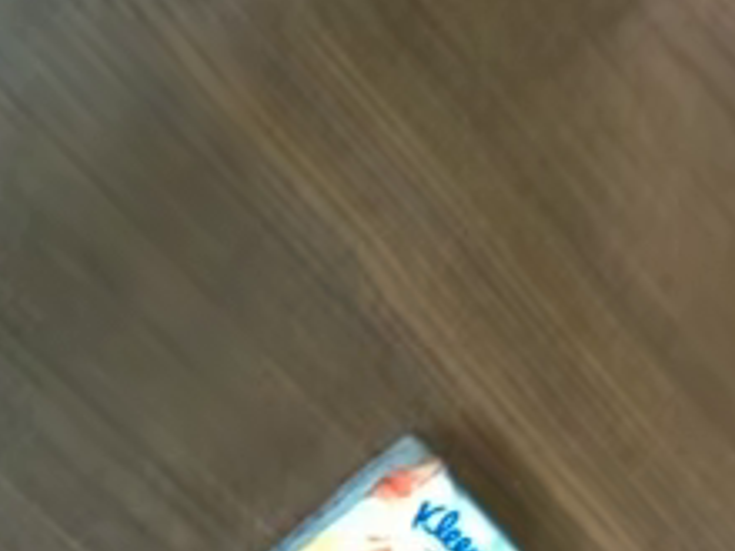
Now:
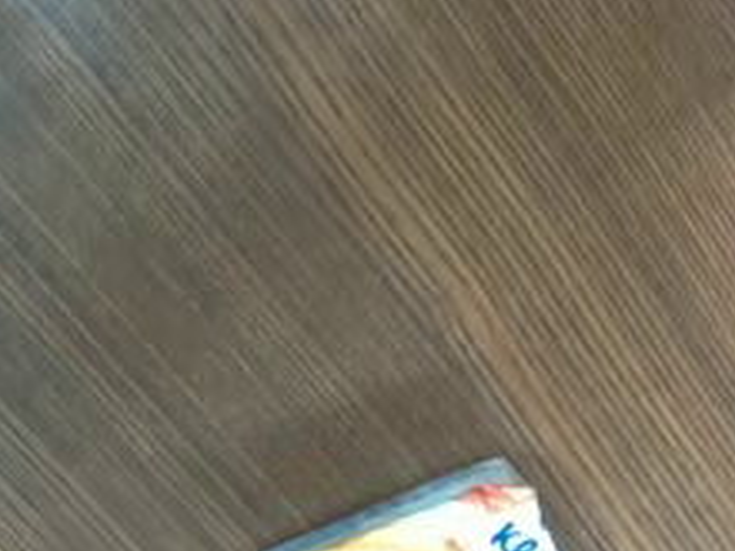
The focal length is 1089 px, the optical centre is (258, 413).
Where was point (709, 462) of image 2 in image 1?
[635, 400]
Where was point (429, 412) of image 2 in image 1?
[345, 374]
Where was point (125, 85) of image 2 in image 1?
[7, 72]
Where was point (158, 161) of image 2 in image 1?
[48, 146]
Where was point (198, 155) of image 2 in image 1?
[88, 136]
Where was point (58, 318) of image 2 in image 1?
out of view
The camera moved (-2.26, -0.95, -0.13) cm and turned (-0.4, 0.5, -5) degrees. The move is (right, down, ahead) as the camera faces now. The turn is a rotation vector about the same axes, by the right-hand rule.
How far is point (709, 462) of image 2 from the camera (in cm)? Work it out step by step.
Same point in image 1: (635, 400)
Lens distortion: small
Without the rotation = (635, 400) rotated by (0.4, -0.5, 5) degrees = (624, 425)
Disparity in x = 624 - 709 = -85 px
Pixels from centre = 624 - 258 = 366 px
Depth = (focal length * move right - pixels from centre * move ahead) / disparity = (1089 * (-2.26) - 366 * (-0.13)) / (-85) = (-2461.14 - (-47.58)) / (-85) = -2413.56 / (-85) = 28.4 cm
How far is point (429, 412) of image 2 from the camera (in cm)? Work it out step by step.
Same point in image 1: (345, 374)
Lens distortion: small
Without the rotation = (345, 374) rotated by (0.4, -0.5, 5) degrees = (339, 374)
Disparity in x = 339 - 429 = -90 px
Pixels from centre = 339 - 258 = 81 px
Depth = (focal length * move right - pixels from centre * move ahead) / disparity = (1089 * (-2.26) - 81 * (-0.13)) / (-90) = (-2461.14 - (-10.53)) / (-90) = -2450.61 / (-90) = 27.2 cm
